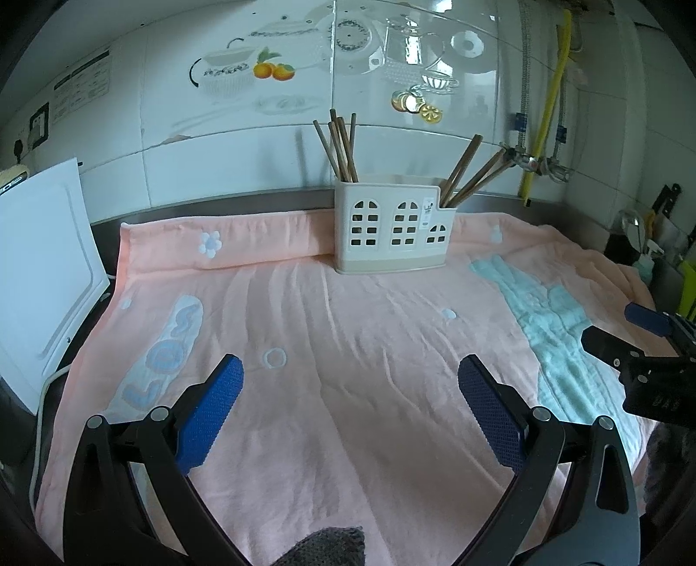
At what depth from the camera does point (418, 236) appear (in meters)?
0.404

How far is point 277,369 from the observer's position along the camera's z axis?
25.5cm

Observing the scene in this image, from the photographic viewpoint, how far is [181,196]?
1.237ft

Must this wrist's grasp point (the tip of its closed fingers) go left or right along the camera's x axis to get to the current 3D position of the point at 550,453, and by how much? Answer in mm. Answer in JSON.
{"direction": "right", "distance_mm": 53}

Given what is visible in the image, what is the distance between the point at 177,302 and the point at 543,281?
637 millimetres

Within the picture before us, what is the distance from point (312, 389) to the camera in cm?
23.9

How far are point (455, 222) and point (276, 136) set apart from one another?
36.1 centimetres

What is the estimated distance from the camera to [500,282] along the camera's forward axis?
0.414 metres

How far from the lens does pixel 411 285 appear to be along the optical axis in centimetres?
39.6

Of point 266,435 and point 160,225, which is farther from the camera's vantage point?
point 160,225

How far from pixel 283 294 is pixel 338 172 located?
0.624 ft

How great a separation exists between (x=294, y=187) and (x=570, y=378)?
49.4 cm

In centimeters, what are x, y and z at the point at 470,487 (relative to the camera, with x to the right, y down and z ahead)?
(9.6, 16.6, 15.2)

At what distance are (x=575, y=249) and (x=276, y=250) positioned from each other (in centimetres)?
65.9

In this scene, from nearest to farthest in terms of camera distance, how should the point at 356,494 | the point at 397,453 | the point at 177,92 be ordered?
the point at 356,494 < the point at 397,453 < the point at 177,92

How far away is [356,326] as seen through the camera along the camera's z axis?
12.48 inches

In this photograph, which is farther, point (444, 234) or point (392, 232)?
point (444, 234)

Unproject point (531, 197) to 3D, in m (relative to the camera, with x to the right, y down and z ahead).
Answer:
(0.446, -0.206, 0.526)

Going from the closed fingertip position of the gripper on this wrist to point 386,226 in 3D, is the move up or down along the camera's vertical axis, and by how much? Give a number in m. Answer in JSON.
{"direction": "up", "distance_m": 0.115}

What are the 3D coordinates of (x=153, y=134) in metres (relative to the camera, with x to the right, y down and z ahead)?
(-0.326, -0.242, 0.303)

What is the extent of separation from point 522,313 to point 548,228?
33.7cm

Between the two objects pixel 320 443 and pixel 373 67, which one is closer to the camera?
pixel 320 443

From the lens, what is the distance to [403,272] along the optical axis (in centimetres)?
42.5

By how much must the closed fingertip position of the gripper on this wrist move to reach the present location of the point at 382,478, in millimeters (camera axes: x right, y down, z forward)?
(25, 118, 36)

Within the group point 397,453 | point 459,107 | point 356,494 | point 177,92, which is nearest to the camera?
point 356,494

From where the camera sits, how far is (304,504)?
5.69 inches

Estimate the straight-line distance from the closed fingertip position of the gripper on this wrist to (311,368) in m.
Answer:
0.146
